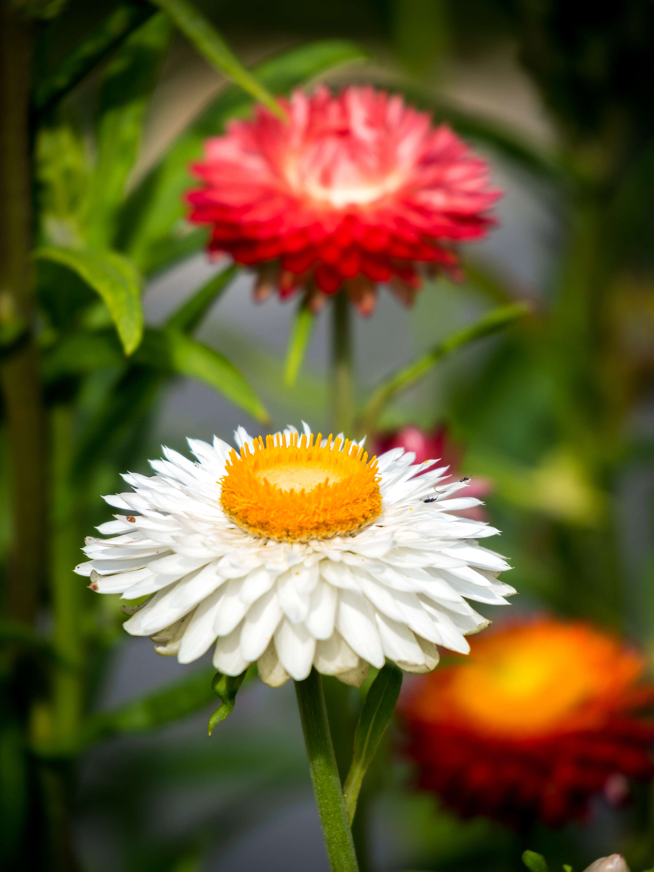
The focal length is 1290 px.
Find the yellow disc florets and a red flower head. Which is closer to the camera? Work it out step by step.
Yellow disc florets: pixel (301, 489), depth ≈ 16.9 cm
Red flower head: pixel (340, 194), depth ≈ 23.3 cm
Compare the depths: 16.9 < 23.3
Closer to the camera: yellow disc florets
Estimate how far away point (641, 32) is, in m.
0.30
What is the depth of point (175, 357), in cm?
22.1
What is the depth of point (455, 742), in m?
0.26
